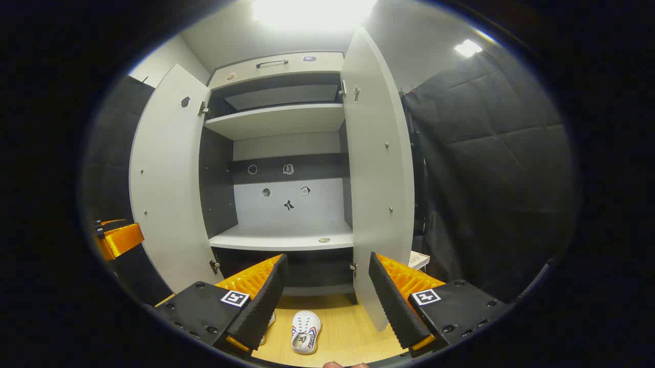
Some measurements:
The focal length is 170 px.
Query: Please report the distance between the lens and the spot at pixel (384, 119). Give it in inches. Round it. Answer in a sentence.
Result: The spot at pixel (384, 119) has a depth from the camera of 8 in.
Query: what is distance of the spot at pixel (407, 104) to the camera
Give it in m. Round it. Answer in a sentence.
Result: The z-distance from the camera to the spot at pixel (407, 104) is 1.00 m.
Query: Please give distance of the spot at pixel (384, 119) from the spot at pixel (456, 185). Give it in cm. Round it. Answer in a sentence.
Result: Measured in 3D, the distance from the spot at pixel (384, 119) to the spot at pixel (456, 185) is 81 cm.
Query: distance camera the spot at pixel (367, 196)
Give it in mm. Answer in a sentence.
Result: The spot at pixel (367, 196) sits 299 mm from the camera.
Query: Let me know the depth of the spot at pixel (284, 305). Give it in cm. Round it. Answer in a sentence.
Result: Along the camera's viewing axis, the spot at pixel (284, 305) is 43 cm out.
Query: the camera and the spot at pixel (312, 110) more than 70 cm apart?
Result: no
